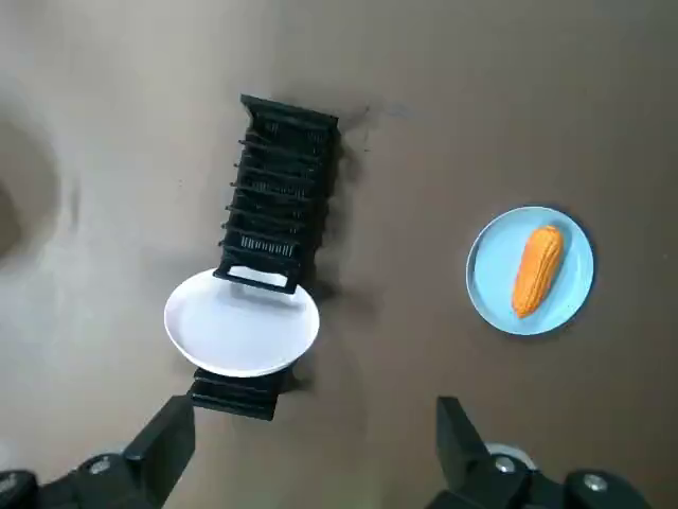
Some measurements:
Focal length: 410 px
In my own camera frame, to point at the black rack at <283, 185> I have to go up.
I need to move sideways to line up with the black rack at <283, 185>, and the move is 0.068 m left.
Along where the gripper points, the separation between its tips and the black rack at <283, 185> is 0.400 m.
